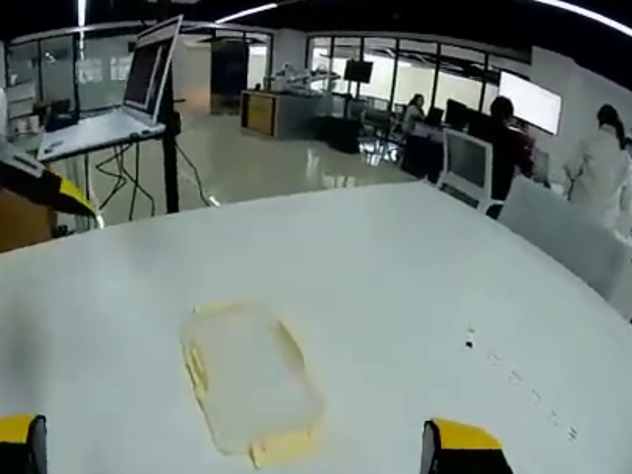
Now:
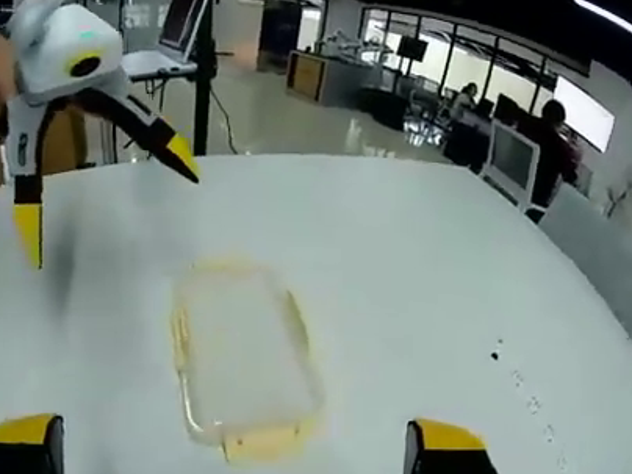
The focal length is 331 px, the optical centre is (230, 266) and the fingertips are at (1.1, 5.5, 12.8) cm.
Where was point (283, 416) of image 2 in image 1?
[294, 423]
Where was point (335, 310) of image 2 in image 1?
[322, 330]
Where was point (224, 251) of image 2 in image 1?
[217, 295]
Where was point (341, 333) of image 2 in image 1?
[331, 349]
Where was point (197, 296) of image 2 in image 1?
[204, 335]
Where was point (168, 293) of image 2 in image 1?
[175, 337]
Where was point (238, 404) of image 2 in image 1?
[254, 419]
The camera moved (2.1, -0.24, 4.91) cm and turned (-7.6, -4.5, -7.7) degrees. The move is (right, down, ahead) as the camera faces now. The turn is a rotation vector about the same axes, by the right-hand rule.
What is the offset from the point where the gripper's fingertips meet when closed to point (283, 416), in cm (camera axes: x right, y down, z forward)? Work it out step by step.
In image 1: (294, 423)
Lens distortion: too large to triangulate
Depth by eye ≈ 22.8 cm
Right of the camera ≈ 4.0 cm
Down from the camera ≈ 11.3 cm
From the fingertips = (right, down, depth) - fingertips = (4.0, 11.3, 22.8) - (1.1, 5.5, 12.8) = (2.9, 5.8, 10.0) cm
Is that point where the fingertips would close? no
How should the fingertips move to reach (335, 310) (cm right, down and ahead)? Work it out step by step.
In image 1: (322, 330)
Lens distortion: too large to triangulate
Depth by eye ≈ 31.7 cm
Right of the camera ≈ 10.5 cm
Down from the camera ≈ 4.4 cm
From the fingertips = (right, down, depth) - fingertips = (10.5, 4.4, 31.7) - (1.1, 5.5, 12.8) = (9.4, -1.1, 18.9) cm
Is that point where the fingertips would close? no
